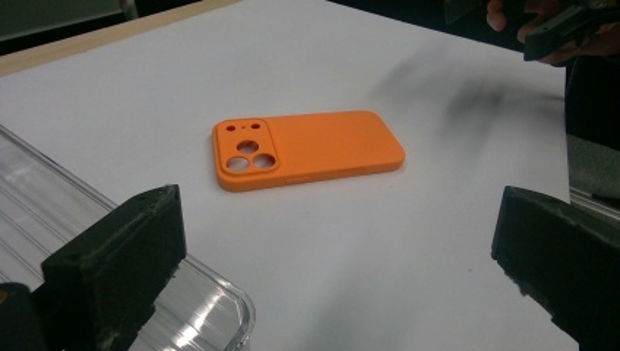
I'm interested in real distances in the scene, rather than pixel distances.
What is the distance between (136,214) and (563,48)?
37.9 centimetres

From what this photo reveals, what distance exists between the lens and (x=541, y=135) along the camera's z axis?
12.88 inches

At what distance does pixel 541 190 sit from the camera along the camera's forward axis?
0.265 meters

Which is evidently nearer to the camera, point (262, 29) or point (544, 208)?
point (544, 208)

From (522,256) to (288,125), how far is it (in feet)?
0.717

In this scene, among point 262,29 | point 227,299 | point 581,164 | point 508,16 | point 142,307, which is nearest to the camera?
point 142,307

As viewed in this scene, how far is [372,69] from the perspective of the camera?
39.4 cm

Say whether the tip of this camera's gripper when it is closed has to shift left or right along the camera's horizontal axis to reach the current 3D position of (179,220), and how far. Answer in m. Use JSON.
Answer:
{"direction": "left", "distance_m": 0.042}

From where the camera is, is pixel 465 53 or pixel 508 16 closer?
pixel 508 16

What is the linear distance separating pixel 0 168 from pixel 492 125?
0.426m

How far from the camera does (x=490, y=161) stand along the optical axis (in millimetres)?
287

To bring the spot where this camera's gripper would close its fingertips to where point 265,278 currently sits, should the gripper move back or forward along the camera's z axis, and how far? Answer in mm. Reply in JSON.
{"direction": "forward", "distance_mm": 71}

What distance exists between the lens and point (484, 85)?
1.297 ft

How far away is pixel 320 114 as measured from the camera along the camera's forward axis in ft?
0.959

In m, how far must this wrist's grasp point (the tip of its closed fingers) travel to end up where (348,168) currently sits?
0.134

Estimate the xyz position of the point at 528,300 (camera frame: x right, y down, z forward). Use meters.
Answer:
(0.133, 0.076, 0.192)

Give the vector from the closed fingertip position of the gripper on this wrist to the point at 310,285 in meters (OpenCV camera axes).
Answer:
(-0.009, 0.057, 0.070)

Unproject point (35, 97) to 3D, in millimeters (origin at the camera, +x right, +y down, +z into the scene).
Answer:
(-249, -71, 285)

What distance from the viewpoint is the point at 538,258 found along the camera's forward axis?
0.244 ft

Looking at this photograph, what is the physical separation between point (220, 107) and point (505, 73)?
0.379 m

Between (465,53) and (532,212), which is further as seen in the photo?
(465,53)

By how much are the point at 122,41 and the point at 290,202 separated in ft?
1.047

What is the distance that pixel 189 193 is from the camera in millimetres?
224

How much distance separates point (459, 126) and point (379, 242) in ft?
0.596

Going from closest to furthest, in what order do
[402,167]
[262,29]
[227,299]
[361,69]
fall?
[227,299] → [402,167] → [361,69] → [262,29]

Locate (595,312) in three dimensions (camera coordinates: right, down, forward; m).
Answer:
(0.057, 0.027, 0.062)

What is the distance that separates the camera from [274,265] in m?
0.191
